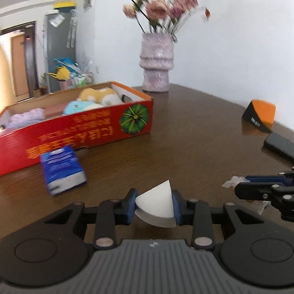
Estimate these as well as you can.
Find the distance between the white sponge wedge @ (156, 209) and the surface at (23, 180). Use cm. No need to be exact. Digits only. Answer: 22
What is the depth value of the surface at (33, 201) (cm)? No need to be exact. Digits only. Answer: 18
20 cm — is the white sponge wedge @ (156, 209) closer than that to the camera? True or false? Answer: true
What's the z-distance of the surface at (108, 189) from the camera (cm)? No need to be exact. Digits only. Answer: 21
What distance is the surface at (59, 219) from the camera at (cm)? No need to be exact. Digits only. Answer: 7
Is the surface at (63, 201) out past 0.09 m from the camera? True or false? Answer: true
